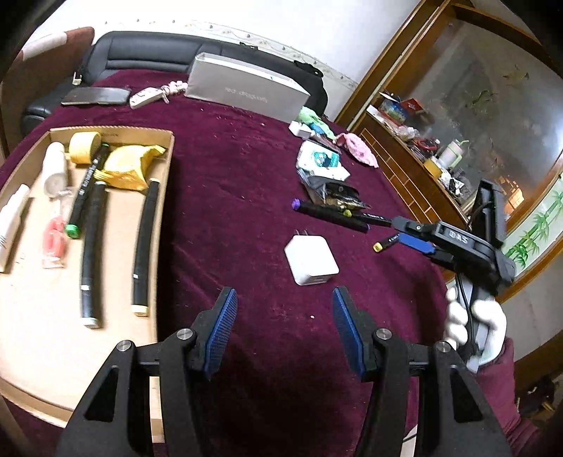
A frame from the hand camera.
Operator: the depth at the cardboard tray at 120,258? Tell me briefly.
Robot: Maybe 14.6 centimeters.
Operator: Which sits closer to the camera, the spot at pixel 420,153 or the spot at pixel 442,252, in this frame? Tell me briefly.
Robot: The spot at pixel 442,252, it seems.
Operator: Do you have the white charger in sight? (Y/N)
Robot: Y
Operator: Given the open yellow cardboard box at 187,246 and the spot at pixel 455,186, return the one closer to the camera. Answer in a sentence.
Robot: I'd need a view that shows the open yellow cardboard box, and this one doesn't.
Operator: hey which is further back, the maroon worktop at 229,176 or the spot at pixel 308,282
Answer in a sentence.
Robot: The maroon worktop at 229,176 is further.
